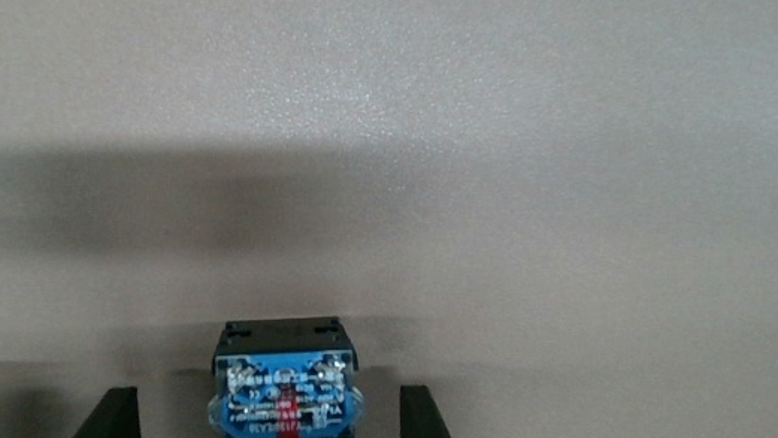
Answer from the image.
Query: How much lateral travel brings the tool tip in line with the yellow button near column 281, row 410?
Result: right by 5 mm
